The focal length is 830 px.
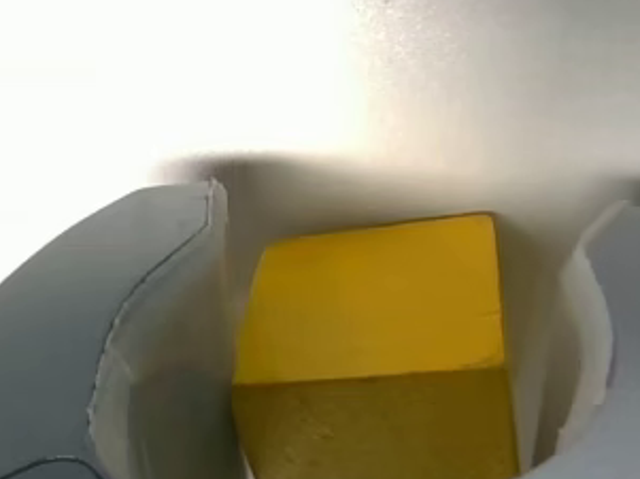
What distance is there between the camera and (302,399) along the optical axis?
0.118m

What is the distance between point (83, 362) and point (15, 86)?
81mm

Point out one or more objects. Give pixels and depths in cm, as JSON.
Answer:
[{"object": "yellow cube", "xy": [379, 356], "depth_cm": 11.8}]

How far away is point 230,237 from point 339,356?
45 mm

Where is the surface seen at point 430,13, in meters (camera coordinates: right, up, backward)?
(0.017, 0.035, -0.133)

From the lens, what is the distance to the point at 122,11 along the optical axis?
0.138 meters

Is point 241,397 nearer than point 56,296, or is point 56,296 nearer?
point 56,296

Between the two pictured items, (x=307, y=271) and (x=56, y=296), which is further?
(x=307, y=271)

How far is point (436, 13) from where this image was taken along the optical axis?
13.3cm

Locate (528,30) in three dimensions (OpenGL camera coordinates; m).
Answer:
(0.031, 0.032, -0.132)

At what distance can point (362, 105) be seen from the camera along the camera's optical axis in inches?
5.55

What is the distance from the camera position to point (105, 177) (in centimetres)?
15.4

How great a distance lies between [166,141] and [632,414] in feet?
0.323

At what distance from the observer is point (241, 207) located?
15.3 cm

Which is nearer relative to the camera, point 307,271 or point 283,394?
point 283,394

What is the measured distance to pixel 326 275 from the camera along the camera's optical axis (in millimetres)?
137

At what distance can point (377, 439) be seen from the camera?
12.0 centimetres

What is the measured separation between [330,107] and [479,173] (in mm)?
28
